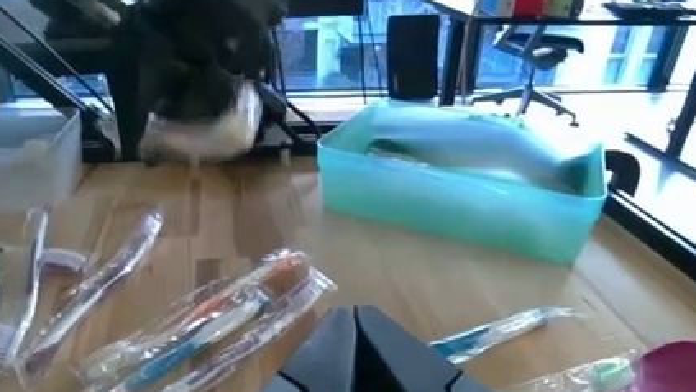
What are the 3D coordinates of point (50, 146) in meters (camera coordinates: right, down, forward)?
(-0.276, -0.046, 0.476)

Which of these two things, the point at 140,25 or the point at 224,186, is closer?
the point at 140,25

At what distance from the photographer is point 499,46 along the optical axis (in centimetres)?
334.7

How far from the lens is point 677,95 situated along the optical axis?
400.9 centimetres

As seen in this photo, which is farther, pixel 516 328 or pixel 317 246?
pixel 317 246

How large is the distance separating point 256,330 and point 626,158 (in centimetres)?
46.1

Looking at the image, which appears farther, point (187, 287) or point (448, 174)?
point (448, 174)

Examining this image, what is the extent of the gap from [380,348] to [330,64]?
11.865 feet

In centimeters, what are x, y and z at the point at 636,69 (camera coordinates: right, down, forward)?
(200.5, -87.7, 391.3)

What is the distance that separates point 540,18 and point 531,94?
143.2 centimetres

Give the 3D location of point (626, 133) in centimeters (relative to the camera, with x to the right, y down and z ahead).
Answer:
(165.0, -36.6, 330.8)

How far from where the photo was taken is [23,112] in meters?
0.564

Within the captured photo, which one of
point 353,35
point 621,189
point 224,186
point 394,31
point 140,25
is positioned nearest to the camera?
point 140,25

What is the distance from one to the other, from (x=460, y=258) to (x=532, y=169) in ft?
0.692

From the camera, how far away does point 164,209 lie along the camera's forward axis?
20.14 inches

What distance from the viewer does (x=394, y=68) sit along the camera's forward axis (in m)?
3.247

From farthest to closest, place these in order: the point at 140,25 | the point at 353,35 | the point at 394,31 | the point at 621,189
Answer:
the point at 353,35
the point at 394,31
the point at 621,189
the point at 140,25

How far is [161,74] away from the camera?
35.2cm

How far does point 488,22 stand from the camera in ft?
7.222

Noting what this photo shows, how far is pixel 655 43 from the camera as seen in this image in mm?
3860

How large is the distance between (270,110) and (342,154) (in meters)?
0.180

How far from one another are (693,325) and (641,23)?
235.7cm

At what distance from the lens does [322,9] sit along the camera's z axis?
114.2 centimetres
